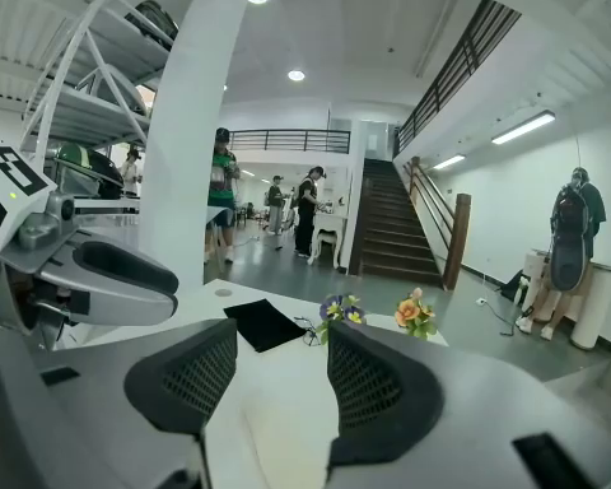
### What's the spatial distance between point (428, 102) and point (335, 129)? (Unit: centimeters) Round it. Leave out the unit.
287

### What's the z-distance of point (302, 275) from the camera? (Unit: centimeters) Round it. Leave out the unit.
239

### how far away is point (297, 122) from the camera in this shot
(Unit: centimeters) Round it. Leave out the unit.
548

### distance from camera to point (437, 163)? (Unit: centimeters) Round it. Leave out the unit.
390

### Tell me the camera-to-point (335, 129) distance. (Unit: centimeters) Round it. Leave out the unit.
540

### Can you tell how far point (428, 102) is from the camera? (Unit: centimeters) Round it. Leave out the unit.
319

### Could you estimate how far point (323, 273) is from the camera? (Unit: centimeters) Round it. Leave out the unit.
255

